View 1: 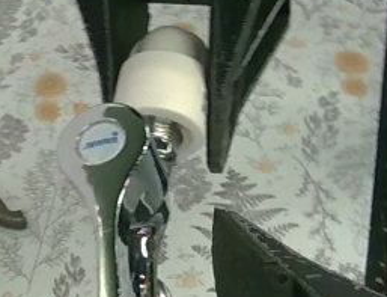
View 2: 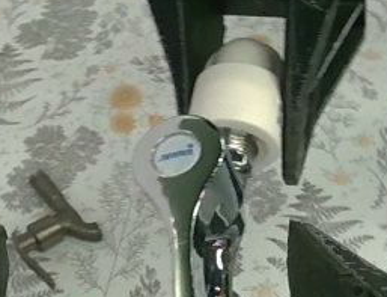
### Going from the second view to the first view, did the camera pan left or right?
Right.

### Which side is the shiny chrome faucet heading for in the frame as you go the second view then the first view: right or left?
Left.

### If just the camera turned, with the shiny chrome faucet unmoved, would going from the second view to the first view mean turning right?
Yes.

